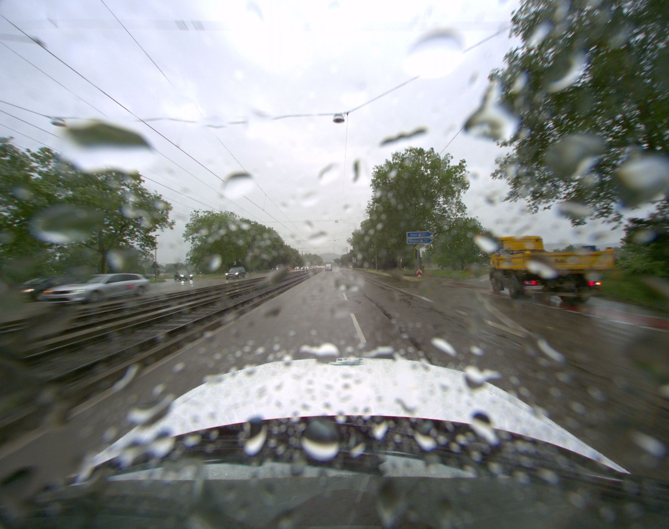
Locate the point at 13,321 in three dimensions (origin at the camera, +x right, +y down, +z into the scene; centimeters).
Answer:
(-1089, 192, 838)

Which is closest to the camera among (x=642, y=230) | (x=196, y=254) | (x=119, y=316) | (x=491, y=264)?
(x=119, y=316)

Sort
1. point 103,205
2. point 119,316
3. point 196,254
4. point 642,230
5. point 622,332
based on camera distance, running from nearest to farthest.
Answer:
point 622,332 → point 119,316 → point 642,230 → point 103,205 → point 196,254

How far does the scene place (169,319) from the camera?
8283 millimetres

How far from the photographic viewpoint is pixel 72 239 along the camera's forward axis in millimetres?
25040

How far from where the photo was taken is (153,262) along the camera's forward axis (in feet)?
123

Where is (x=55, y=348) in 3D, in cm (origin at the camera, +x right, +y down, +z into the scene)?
(-615, 183, 542)

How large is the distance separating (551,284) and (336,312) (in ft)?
26.4

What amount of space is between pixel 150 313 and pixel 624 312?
1622 centimetres

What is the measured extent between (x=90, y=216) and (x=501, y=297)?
31.4m

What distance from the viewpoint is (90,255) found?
7790 centimetres

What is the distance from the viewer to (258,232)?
77.8 m

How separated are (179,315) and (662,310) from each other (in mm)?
16686

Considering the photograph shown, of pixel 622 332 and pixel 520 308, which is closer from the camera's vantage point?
pixel 622 332

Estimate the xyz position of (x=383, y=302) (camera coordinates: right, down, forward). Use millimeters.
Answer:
(1822, 1573, 10200)

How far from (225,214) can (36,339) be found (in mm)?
54207

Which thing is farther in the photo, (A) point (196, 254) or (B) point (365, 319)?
(A) point (196, 254)

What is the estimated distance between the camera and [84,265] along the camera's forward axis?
7576cm

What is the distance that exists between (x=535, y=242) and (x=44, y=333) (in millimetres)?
19702

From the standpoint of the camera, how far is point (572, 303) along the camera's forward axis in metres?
9.57

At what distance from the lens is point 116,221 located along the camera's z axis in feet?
81.3

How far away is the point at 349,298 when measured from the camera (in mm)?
11300
